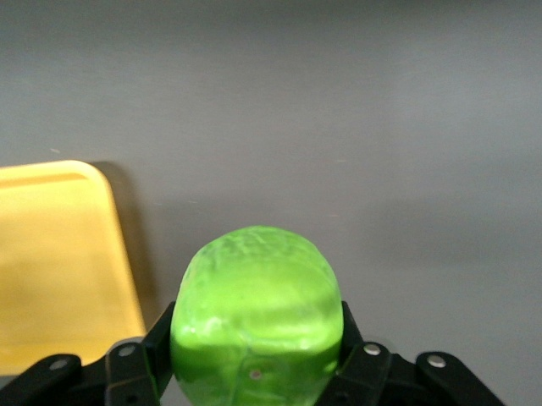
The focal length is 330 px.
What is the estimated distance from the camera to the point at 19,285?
422 millimetres

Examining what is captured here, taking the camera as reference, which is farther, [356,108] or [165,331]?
[356,108]

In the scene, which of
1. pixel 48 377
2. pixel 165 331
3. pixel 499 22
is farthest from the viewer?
pixel 499 22

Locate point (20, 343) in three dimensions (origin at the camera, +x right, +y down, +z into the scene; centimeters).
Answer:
(-34.3, 19.0, 44.2)

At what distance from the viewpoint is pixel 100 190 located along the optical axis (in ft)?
1.181

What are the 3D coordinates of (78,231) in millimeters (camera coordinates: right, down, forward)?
(-239, 33, 400)

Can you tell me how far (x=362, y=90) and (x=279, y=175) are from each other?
0.127 metres

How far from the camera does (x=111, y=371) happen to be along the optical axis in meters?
0.102

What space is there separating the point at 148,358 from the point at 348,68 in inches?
12.77

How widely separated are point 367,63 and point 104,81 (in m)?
0.285

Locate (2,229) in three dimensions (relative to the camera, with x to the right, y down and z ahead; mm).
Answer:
(-338, 32, 405)

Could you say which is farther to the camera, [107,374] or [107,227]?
[107,227]

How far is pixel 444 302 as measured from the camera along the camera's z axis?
0.396 m

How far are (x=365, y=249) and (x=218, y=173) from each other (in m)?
0.192

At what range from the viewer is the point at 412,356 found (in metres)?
0.416

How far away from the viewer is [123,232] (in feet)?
1.309

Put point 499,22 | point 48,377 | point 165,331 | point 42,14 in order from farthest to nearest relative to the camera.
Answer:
point 42,14
point 499,22
point 165,331
point 48,377

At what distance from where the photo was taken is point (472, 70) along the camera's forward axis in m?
0.336

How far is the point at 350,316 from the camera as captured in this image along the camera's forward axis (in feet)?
0.459

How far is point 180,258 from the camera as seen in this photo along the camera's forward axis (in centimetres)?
40.3

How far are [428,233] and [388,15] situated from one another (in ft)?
0.782

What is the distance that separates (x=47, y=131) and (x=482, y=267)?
21.01 inches

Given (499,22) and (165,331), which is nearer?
(165,331)
